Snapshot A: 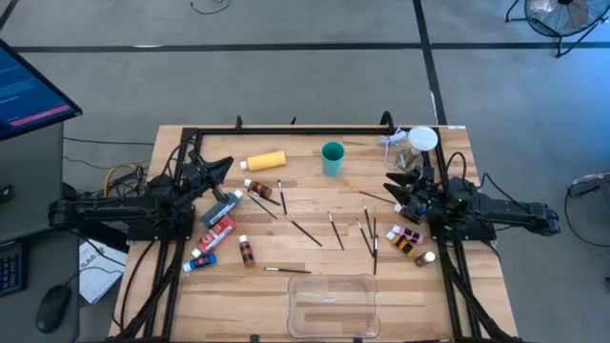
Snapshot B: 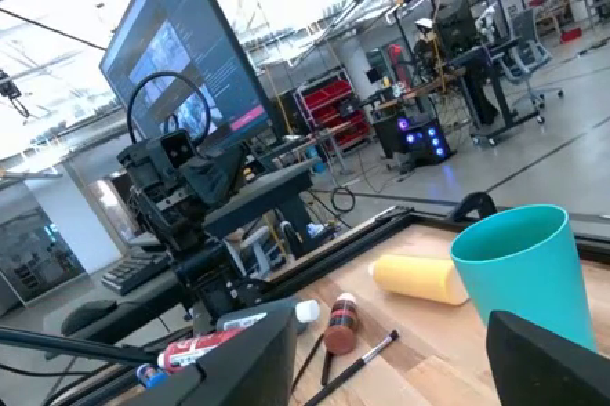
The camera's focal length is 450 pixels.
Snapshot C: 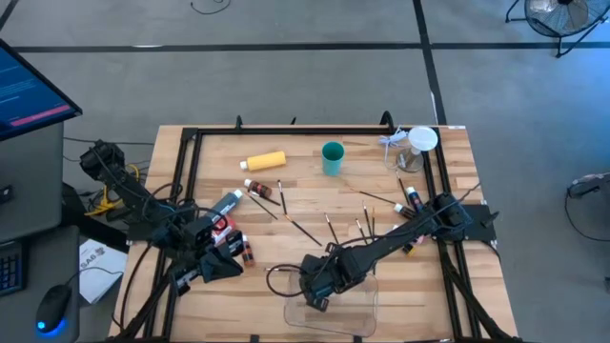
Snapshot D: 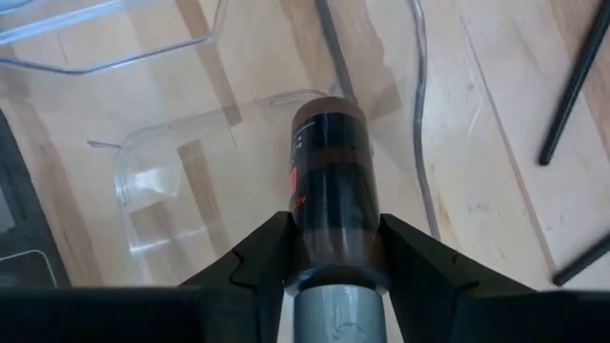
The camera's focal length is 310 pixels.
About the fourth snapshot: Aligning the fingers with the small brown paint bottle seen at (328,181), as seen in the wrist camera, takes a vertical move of 0.020 meters up.
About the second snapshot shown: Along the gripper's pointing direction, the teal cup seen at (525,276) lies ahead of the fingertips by 0.145 meters.
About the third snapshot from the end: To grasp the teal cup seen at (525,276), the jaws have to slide right.
